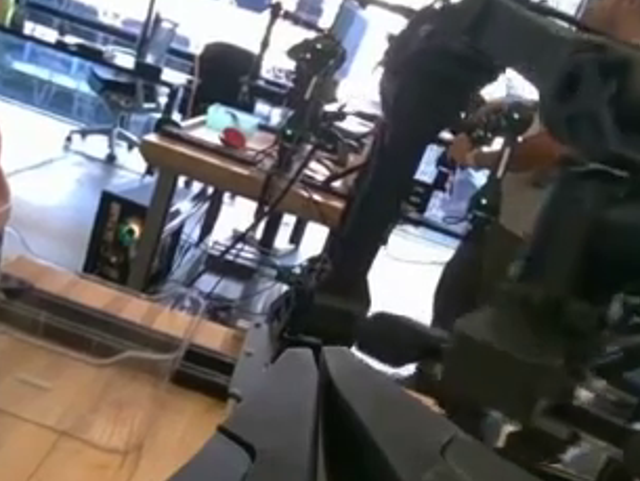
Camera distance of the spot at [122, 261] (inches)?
100.9 in
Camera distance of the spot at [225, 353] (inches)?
32.0 in
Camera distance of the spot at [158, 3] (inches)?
173.8 in
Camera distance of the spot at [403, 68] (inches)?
23.0 in
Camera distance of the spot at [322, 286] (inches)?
26.3 in
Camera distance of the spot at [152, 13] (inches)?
173.8 in
